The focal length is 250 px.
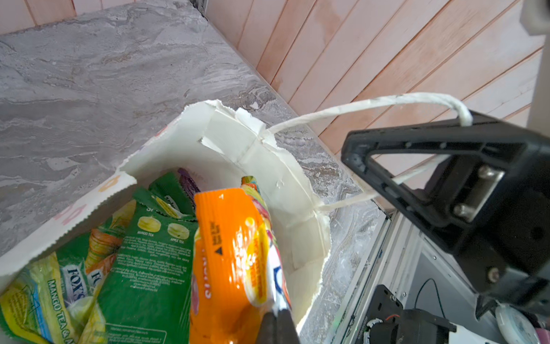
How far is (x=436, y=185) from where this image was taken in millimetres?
144

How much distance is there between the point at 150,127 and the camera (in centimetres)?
44.0

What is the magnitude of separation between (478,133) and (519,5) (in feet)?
1.35

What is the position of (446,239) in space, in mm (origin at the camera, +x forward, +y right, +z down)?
(134, 96, 36)

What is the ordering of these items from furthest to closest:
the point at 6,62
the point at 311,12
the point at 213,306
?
1. the point at 311,12
2. the point at 6,62
3. the point at 213,306

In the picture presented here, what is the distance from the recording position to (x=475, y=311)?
1.983 ft

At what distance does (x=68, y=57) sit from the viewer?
42.7cm

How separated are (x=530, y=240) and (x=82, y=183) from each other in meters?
0.47

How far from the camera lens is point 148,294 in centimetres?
17.5

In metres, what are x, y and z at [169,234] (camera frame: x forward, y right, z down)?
(0.202, -0.088, 0.049)

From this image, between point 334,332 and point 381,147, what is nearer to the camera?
point 381,147

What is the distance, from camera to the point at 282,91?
0.68 meters

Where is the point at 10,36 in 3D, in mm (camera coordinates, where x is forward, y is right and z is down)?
(401, -419, -201)

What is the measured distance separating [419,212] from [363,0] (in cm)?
46.3

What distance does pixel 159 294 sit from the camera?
0.582 feet

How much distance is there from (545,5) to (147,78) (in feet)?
1.72

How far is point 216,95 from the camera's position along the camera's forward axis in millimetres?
529

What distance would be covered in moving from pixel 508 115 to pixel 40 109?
30.22 inches

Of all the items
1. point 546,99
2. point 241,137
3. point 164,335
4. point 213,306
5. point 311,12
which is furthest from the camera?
point 311,12

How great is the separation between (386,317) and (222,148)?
1.534ft

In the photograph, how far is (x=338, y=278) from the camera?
0.48 m

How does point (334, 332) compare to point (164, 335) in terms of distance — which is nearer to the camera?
point (164, 335)
